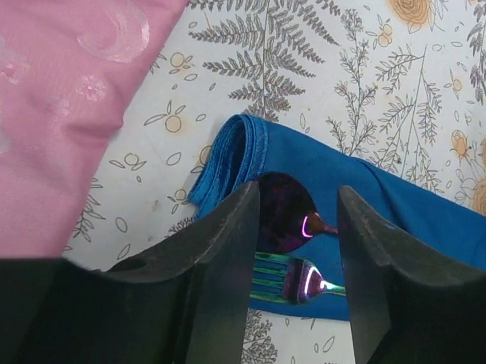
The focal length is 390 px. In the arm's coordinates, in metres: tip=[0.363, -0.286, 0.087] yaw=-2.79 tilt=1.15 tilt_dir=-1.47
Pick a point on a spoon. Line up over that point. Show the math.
Spoon: pixel (291, 221)
Where the gripper would land: (237, 203)
Error right in the picture ≈ 0.020 m
Error up in the picture ≈ -0.009 m
Picture right, in the arm's axes = (cos(yaw), sin(yaw)) = (cos(-2.79), sin(-2.79)) = (-0.939, -0.344)
Picture up, in the arm's axes = (-sin(yaw), cos(yaw)) = (0.344, -0.939)
Move = error right · picture right + error up · picture up = 0.020 · (-0.939, -0.344) + (-0.009) · (0.344, -0.939) = (-0.022, 0.002) m
Target = tip + move = (0.363, -0.286) + (-0.022, 0.002) = (0.341, -0.284) m
Distance to move = √((-0.022)² + 0.002²) = 0.022 m
Lined up before the move (within 0.02 m)? 0.022 ≥ 0.02, so no
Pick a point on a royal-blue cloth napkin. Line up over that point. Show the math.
Royal-blue cloth napkin: pixel (251, 147)
Where the gripper would land: (237, 203)
Error right in the picture ≈ -0.004 m
Error up in the picture ≈ 0.024 m
Picture right, in the arm's axes = (cos(yaw), sin(yaw)) = (cos(-2.79), sin(-2.79)) = (-0.939, -0.344)
Picture up, in the arm's axes = (-sin(yaw), cos(yaw)) = (0.344, -0.939)
Move = error right · picture right + error up · picture up = -0.004 · (-0.939, -0.344) + 0.024 · (0.344, -0.939) = (0.012, -0.021) m
Target = tip + move = (0.363, -0.286) + (0.012, -0.021) = (0.375, -0.307) m
Distance to move = √(0.012² + (-0.021)²) = 0.024 m
Lined up before the move (within 0.02 m)? 0.024 ≥ 0.02, so no
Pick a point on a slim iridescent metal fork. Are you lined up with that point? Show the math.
Slim iridescent metal fork: pixel (284, 279)
Where the gripper would land: (237, 203)
Error right in the picture ≈ 0.022 m
Error up in the picture ≈ -0.038 m
Picture right, in the arm's axes = (cos(yaw), sin(yaw)) = (cos(-2.79), sin(-2.79)) = (-0.939, -0.344)
Picture up, in the arm's axes = (-sin(yaw), cos(yaw)) = (0.344, -0.939)
Move = error right · picture right + error up · picture up = 0.022 · (-0.939, -0.344) + (-0.038) · (0.344, -0.939) = (-0.034, 0.028) m
Target = tip + move = (0.363, -0.286) + (-0.034, 0.028) = (0.329, -0.258) m
Distance to move = √((-0.034)² + 0.028²) = 0.044 m
Lined up (within 0.02 m)? 0.044 ≥ 0.02, so no
